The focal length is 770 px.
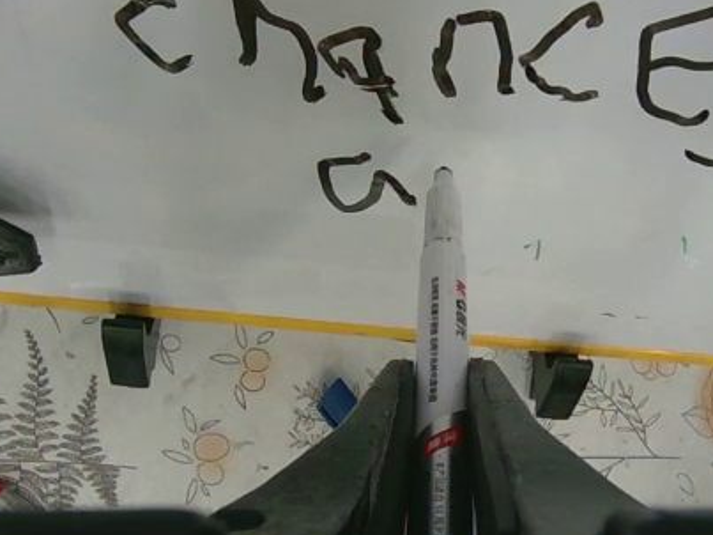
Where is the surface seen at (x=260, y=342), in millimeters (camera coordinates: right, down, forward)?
(-35, 28, 292)

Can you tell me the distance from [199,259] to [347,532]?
18.7 centimetres

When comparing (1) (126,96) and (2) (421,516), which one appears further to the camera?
(1) (126,96)

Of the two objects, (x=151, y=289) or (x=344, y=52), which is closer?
(x=344, y=52)

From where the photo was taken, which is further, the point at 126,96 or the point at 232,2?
the point at 126,96

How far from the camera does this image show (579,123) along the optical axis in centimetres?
19.1

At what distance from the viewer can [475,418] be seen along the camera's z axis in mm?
113

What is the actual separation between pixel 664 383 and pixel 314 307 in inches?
5.67

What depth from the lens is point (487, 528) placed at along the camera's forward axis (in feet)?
0.272

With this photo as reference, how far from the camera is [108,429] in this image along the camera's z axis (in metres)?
0.293

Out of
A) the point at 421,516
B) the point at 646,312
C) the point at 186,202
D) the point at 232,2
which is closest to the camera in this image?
the point at 421,516

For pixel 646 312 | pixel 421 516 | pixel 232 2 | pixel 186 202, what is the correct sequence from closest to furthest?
pixel 421 516 → pixel 232 2 → pixel 186 202 → pixel 646 312

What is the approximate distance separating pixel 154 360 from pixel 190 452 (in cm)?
3.9

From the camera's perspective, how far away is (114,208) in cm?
23.0

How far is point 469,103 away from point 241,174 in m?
0.067

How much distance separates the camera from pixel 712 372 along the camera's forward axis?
29.3 centimetres

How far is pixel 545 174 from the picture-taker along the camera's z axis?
0.678 ft

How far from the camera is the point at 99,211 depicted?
23.2cm

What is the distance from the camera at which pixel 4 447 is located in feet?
0.959

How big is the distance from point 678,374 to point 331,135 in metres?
0.180

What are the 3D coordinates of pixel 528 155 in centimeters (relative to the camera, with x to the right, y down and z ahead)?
(4.6, -3.0, 20.2)

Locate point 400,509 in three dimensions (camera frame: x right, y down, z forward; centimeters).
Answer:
(0.6, 3.1, 9.9)
